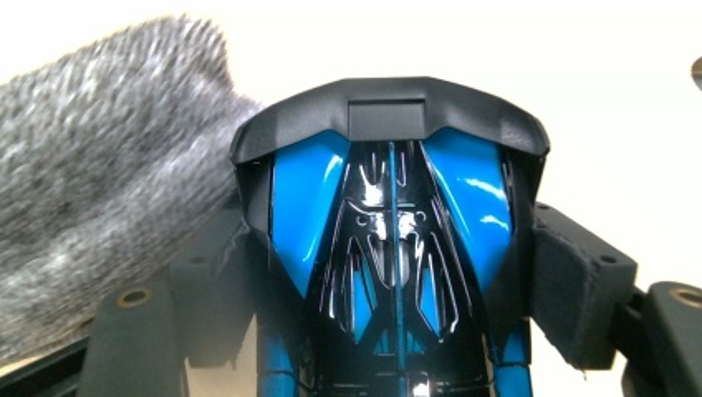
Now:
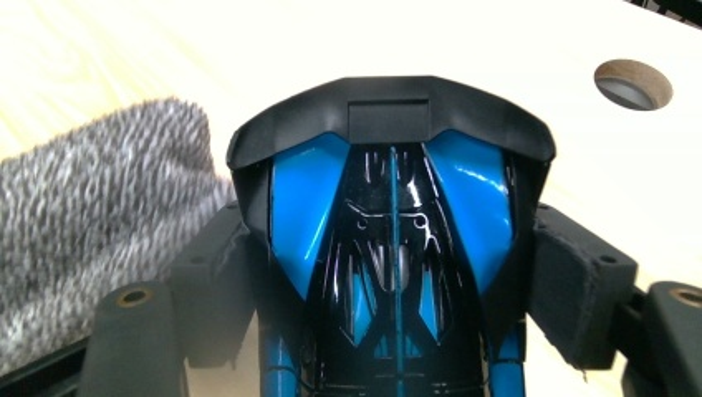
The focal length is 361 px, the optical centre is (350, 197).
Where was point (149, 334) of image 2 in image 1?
on the gripper
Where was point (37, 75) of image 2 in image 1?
[57, 39]
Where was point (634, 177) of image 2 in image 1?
out of view
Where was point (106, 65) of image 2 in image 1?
hidden
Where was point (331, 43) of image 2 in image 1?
[383, 20]
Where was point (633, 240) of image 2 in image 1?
out of view
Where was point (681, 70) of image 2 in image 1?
out of view
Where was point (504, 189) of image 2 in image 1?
moved
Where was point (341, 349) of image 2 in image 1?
moved
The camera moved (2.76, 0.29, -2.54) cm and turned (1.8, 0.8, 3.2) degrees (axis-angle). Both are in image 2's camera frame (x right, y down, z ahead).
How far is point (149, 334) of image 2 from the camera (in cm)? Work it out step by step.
Match in image 1: it moves with the camera, so can't triangulate
Depth by eye ≈ 5.2 cm
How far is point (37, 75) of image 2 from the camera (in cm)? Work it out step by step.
Match in image 1: (57, 39)
Lens distortion: small
Corrected for the turn = (57, 39) rotated by (-1.8, -0.8, -3.2) degrees = (44, 67)
Shift in y = 67 - 75 = -8 px, too small to triangulate
Depth by eye ≈ 28.8 cm
